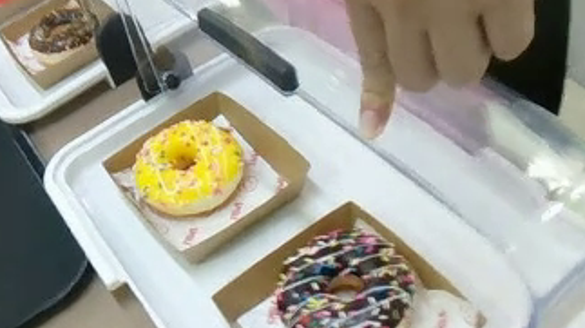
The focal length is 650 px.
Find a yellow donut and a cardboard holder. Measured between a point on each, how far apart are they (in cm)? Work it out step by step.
Yellow donut: at (191, 165), depth ≈ 57.4 cm
Cardboard holder: at (287, 162), depth ≈ 53.8 cm
Offset in the image plane ≈ 8.0 cm
Depth offset = 57.4 - 53.8 = 3.6 cm
Straight-line distance = sqrt(offset in the image plane^2 + depth offset^2) = sqrt(8.0^2 + 3.6^2) = 8.8 cm
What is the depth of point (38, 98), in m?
0.714
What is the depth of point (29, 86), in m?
0.737
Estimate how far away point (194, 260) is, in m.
0.506
